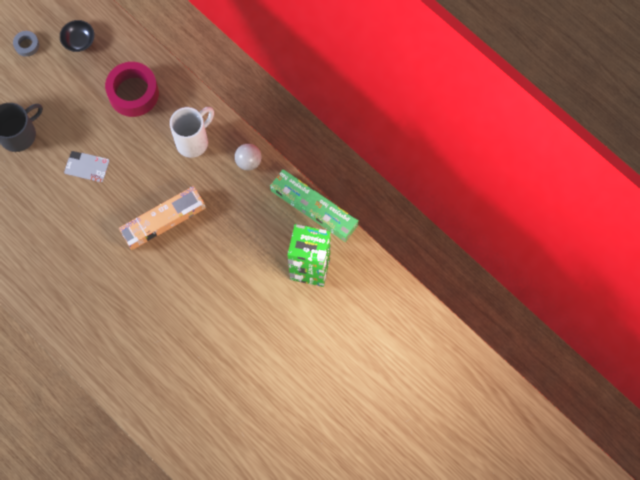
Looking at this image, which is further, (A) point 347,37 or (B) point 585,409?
(B) point 585,409

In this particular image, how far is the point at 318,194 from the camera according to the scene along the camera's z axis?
2.68 m

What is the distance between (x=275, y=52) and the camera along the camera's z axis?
331.0cm

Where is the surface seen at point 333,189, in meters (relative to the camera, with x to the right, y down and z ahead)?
(0.036, -0.135, 3.398)

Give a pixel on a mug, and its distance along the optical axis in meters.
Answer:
(17, 126), 2.769 meters

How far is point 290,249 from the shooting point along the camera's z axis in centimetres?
248.7

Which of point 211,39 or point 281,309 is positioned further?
point 211,39

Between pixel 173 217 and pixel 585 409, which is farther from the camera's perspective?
pixel 585 409

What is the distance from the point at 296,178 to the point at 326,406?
0.48m

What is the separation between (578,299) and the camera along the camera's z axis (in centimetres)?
296.0

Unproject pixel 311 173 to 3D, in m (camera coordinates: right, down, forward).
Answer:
(-0.023, -0.178, 3.412)

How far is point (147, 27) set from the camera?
11.613ft

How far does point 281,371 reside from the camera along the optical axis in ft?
8.57

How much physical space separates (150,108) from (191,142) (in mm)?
168

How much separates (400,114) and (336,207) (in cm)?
37.8

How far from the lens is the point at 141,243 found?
105.76 inches

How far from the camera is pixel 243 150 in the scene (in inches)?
106.13

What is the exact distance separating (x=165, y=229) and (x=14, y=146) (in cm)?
37.4
